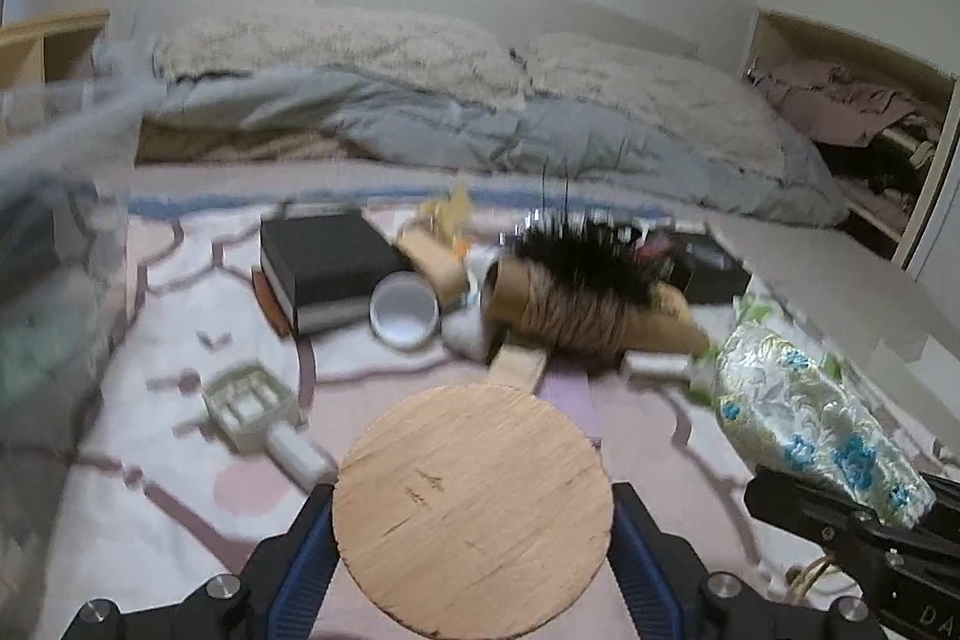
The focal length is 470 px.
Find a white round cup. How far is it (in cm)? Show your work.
Pixel: (405, 311)
Endpoints: (390, 276), (416, 348)
Apparent size = √((416 − 390)² + (348 − 276)²) = 77 px
Actual size ≈ 5.7 cm
Depth = focal length × actual size / apparent size = 470 × 5.7 / 77 = 34.8 cm
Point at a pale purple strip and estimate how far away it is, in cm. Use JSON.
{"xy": [574, 399], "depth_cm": 33.2}
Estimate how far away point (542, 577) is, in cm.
9.4
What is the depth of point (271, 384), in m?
0.282
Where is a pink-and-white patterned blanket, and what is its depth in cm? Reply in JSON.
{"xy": [181, 538], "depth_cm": 20.0}
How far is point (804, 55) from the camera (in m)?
1.121
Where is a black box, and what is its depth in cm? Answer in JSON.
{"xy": [328, 265], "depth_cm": 32.8}
